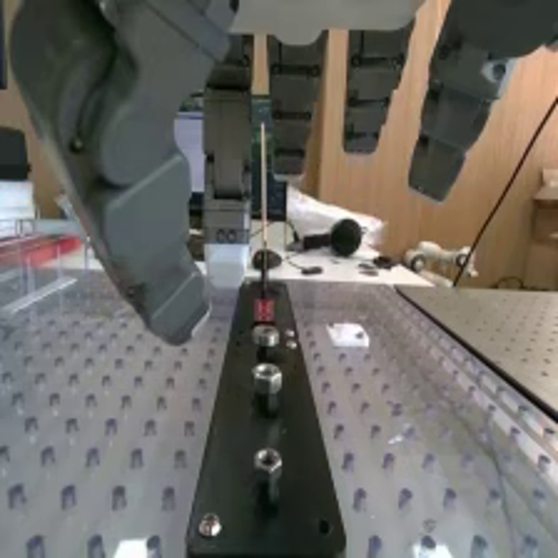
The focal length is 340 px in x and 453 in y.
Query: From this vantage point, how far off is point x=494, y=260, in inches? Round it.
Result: Close to 118 in.
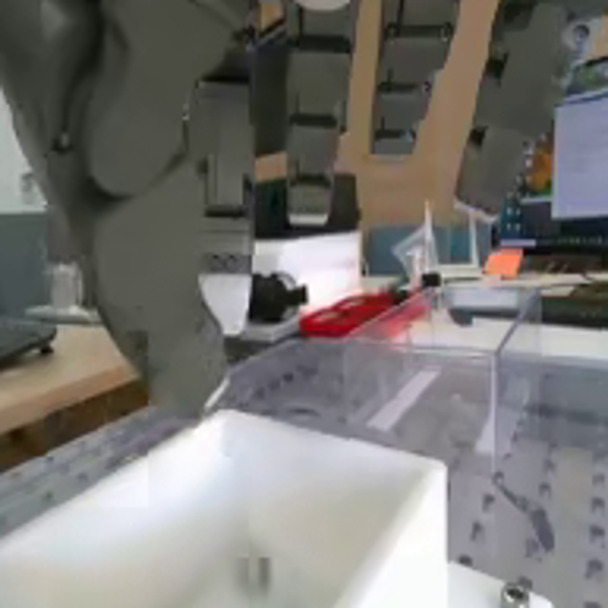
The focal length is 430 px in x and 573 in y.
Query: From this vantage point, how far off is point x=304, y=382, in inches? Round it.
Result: Close to 17 in.
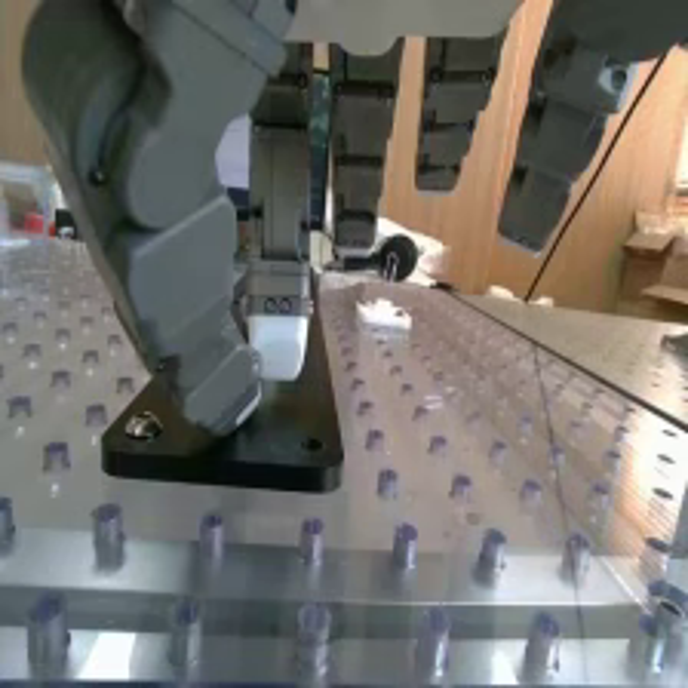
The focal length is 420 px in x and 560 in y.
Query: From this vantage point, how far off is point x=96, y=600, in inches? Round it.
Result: Close to 3 in.
